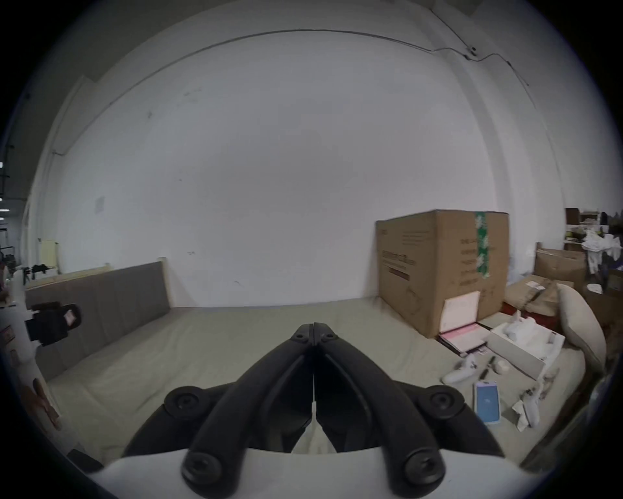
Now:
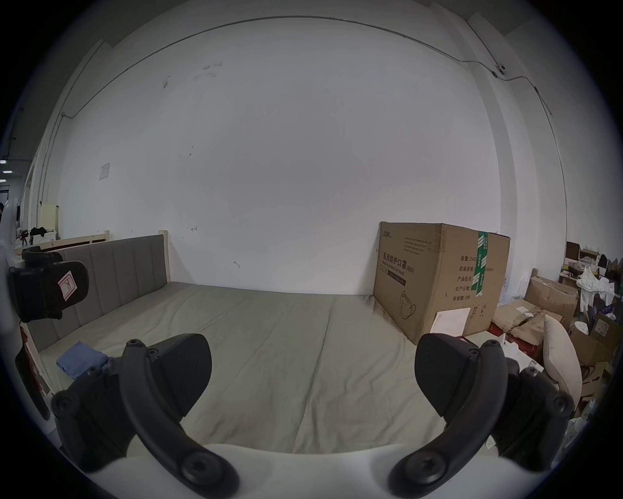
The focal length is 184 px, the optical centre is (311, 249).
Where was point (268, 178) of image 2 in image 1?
[258, 193]
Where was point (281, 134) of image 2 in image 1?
[266, 148]
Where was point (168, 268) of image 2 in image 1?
[170, 294]
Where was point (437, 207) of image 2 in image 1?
[430, 197]
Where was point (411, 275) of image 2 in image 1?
[414, 269]
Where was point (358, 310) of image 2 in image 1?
[365, 313]
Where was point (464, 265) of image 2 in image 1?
[465, 248]
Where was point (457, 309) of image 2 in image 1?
[466, 295]
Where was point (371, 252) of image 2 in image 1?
[370, 252]
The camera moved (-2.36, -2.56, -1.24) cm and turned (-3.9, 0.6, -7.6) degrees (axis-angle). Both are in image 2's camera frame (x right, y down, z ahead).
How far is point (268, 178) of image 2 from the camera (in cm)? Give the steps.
Match in image 1: (258, 193)
Lens distortion: small
Corrected for the turn = (258, 193) rotated by (3.9, -0.6, 7.6) degrees = (264, 172)
Parallax in y = 172 - 178 = -6 px, too small to triangulate
Depth by eye ≈ 108.5 cm
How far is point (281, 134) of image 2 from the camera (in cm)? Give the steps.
Match in image 1: (266, 148)
Lens distortion: too large to triangulate
Depth by eye ≈ 104.5 cm
